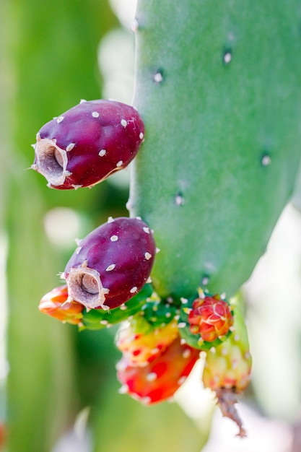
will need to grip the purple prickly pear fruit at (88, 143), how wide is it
I'd say 3.6 centimetres.
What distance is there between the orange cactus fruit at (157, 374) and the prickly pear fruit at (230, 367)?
approx 4.6 centimetres
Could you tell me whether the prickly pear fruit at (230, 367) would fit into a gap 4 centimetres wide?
yes
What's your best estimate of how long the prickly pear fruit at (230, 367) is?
That's around 7.6 centimetres.
